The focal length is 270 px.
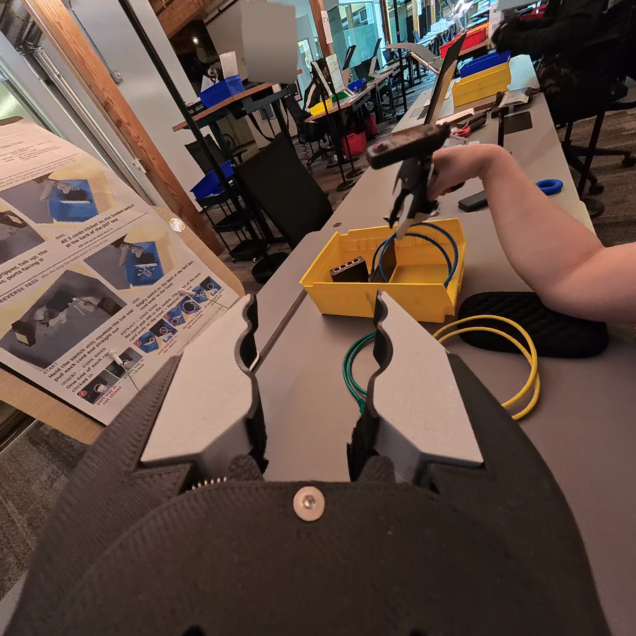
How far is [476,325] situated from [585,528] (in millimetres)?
268

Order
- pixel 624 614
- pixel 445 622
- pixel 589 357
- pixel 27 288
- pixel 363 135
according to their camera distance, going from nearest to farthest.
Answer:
pixel 445 622
pixel 624 614
pixel 27 288
pixel 589 357
pixel 363 135

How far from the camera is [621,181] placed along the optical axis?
167.4 cm

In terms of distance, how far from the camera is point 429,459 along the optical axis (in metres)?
0.06

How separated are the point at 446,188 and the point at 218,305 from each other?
460mm

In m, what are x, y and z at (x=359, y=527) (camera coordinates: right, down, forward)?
(0.007, 0.037, 0.047)

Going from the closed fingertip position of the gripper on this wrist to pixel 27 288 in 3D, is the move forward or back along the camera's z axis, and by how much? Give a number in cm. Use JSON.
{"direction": "forward", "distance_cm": 17.8}

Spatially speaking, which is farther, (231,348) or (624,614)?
(624,614)

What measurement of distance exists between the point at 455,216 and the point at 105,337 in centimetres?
84.4

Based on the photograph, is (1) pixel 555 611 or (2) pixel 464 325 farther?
(2) pixel 464 325

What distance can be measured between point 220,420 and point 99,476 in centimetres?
2.6

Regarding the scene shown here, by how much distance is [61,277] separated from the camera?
0.35 meters

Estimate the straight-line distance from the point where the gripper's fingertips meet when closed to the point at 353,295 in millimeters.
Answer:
383

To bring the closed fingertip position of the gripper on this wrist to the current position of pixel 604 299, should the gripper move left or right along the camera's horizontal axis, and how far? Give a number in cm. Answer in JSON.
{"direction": "right", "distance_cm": 36.9}

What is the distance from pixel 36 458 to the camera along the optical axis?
1711 mm

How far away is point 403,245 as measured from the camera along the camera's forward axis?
62.1cm

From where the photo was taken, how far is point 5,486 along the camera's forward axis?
162.0cm

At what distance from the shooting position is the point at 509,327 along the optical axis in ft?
1.38

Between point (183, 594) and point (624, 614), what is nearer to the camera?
point (183, 594)

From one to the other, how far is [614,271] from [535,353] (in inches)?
5.28

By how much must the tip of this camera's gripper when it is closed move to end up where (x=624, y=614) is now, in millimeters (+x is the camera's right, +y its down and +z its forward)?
(251, 257, 65)

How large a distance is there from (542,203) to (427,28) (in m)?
7.02

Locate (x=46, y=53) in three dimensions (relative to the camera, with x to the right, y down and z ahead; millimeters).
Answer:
(-3180, -3106, 3130)

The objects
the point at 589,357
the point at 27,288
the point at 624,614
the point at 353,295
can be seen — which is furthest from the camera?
the point at 353,295

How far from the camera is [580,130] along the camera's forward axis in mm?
2311

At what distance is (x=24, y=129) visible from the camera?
409 millimetres

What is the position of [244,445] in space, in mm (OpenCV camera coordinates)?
(-20, 35, 73)
